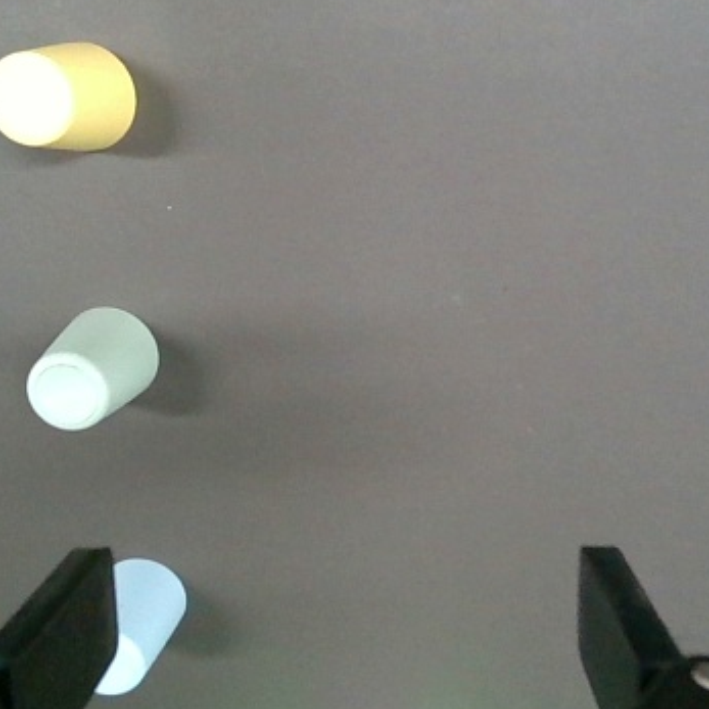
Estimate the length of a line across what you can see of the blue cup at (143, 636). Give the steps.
True size ≈ 10.1 cm
Opposite edges: (135, 688), (155, 560)
Size in the image = √((155 - 135)² + (688 - 560)²) = 130 px
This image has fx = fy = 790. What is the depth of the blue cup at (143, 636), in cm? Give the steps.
Distance from the camera = focal length × true size / size in the image = 790 × 10.1 / 130 = 61.4 cm
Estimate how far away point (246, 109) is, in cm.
56.3
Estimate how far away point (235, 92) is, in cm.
56.1
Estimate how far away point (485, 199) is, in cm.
57.8
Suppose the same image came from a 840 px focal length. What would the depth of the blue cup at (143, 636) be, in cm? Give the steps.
Distance from the camera = focal length × true size / size in the image = 840 × 10.1 / 130 = 65.3 cm
